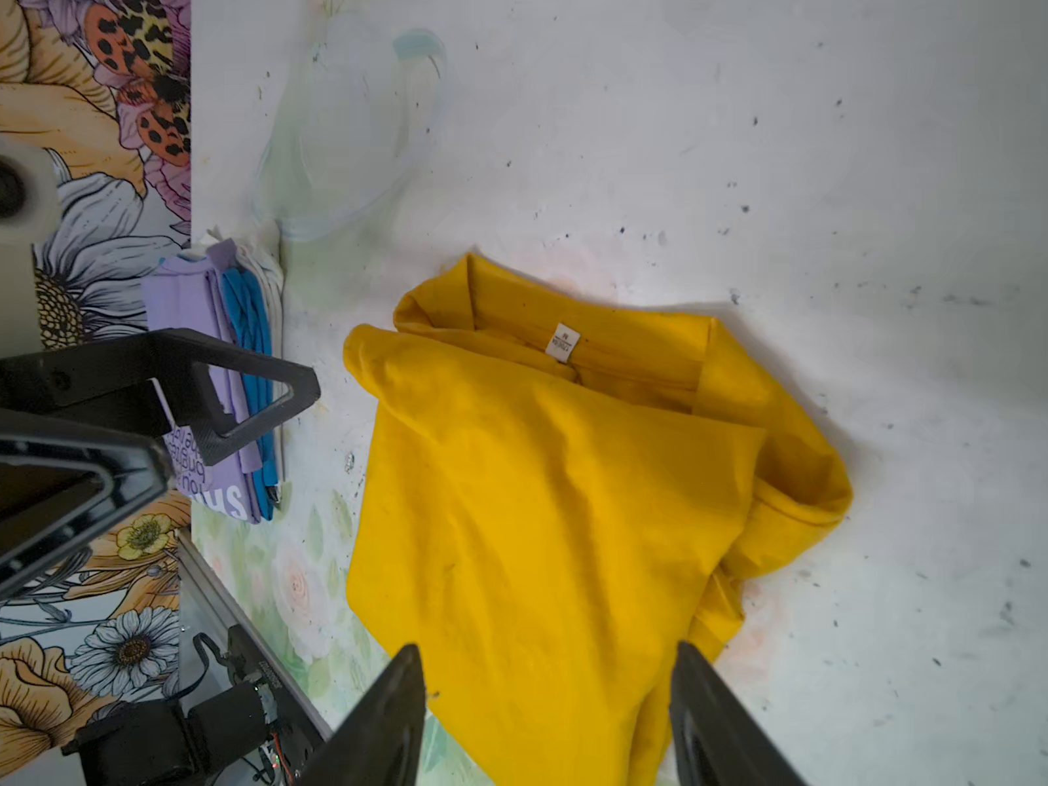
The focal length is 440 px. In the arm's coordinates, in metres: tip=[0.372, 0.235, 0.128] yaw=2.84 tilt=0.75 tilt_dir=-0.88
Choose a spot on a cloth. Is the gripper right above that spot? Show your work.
Cloth: at (582, 498)
Spot straight below the gripper: (666, 560)
Gap right in the picture: about -0.032 m
Gap up in the picture: about 0.015 m
Picture right, in the arm's axes = (cos(yaw), sin(yaw)) = (cos(2.84), sin(2.84)) = (-0.955, 0.297)
Picture up, in the arm's axes = (-sin(yaw), cos(yaw)) = (-0.297, -0.955)
Move = gap right * picture right + gap up * picture up = -0.032 * (-0.955, 0.297) + 0.015 * (-0.297, -0.955) = (0.026, -0.024) m
Target = tip + move = (0.372, 0.235) + (0.026, -0.024) = (0.398, 0.211) m
Distance to move = sqrt(0.026^2 + (-0.024)^2) = 0.035 m
Lined up (within 0.02 m)? 0.035 >= 0.02, so no
